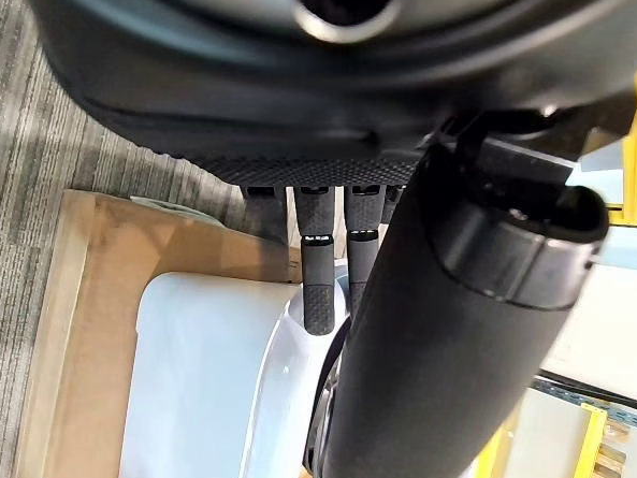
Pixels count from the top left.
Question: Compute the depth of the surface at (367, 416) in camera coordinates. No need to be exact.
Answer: 9 cm.

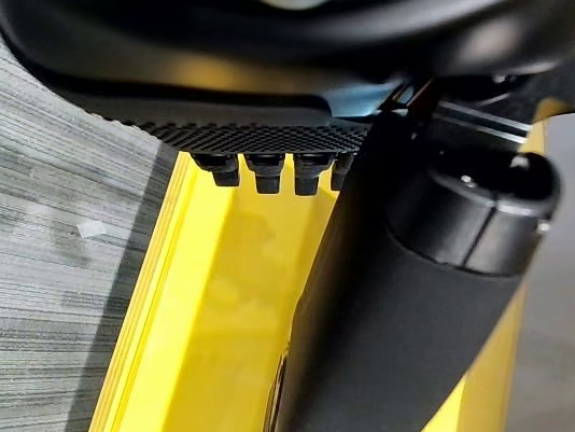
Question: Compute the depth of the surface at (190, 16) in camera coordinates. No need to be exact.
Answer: 4 cm.

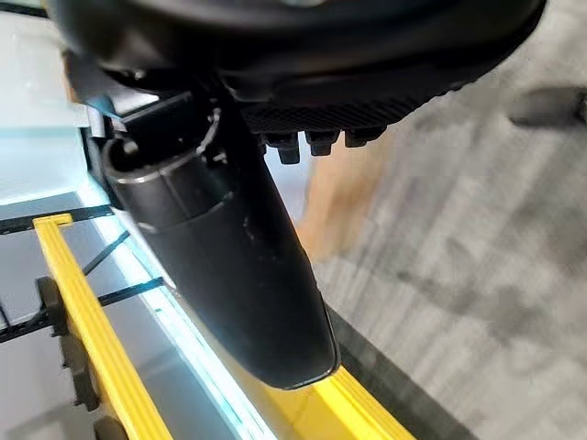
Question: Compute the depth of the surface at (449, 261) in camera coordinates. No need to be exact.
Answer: 63 cm.

